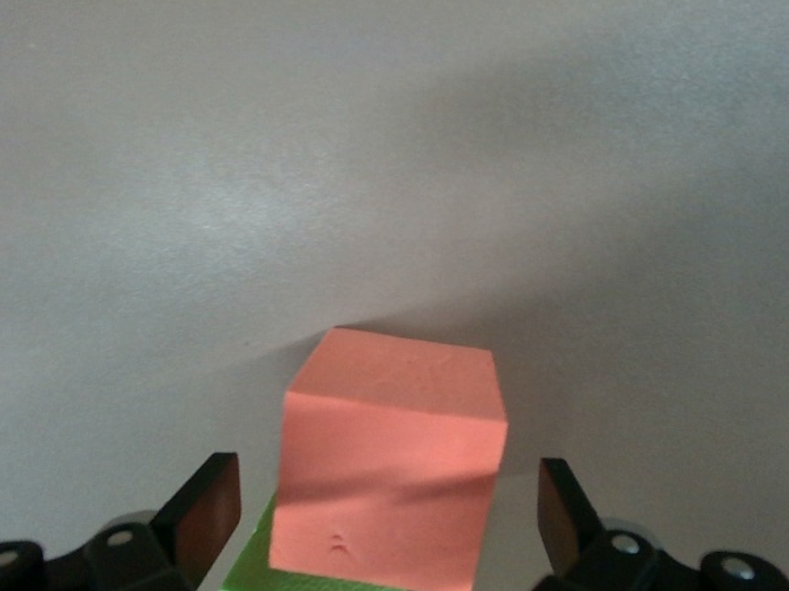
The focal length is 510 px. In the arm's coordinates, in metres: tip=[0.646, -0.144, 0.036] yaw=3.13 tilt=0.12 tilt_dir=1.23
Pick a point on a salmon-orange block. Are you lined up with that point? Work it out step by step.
Salmon-orange block: at (390, 476)
Going straight down, the gripper lands at: (389, 484)
Offset right in the image ≈ 0.002 m
Offset up in the image ≈ 0.013 m
Image right, in the arm's axes = (cos(yaw), sin(yaw)) = (cos(3.13), sin(3.13)) = (-1.000, 0.012)
Image up, in the arm's axes = (-sin(yaw), cos(yaw)) = (-0.012, -1.000)
Move = offset right · image right + offset up · image up = 0.002 · (-1.000, 0.012) + 0.013 · (-0.012, -1.000) = (-0.002, -0.013) m
Target = tip + move = (0.646, -0.144) + (-0.002, -0.013) = (0.644, -0.157) m
Distance to move = √((-0.002)² + (-0.013)²) = 0.013 m
Lined up (within 0.02 m)? 0.013 < 0.02, so yes
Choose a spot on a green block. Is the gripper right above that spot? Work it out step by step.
Green block: at (280, 575)
Going straight down, the gripper lands at: (389, 484)
Offset right in the image ≈ -0.038 m
Offset up in the image ≈ -0.032 m
Image right, in the arm's axes = (cos(yaw), sin(yaw)) = (cos(3.13), sin(3.13)) = (-1.000, 0.012)
Image up, in the arm's axes = (-sin(yaw), cos(yaw)) = (-0.012, -1.000)
Move = offset right · image right + offset up · image up = -0.038 · (-1.000, 0.012) + (-0.032) · (-0.012, -1.000) = (0.038, 0.032) m
Target = tip + move = (0.646, -0.144) + (0.038, 0.032) = (0.684, -0.112) m
Distance to move = √(0.038² + 0.032²) = 0.050 m
Lined up (within 0.02 m)? 0.050 ≥ 0.02, so no
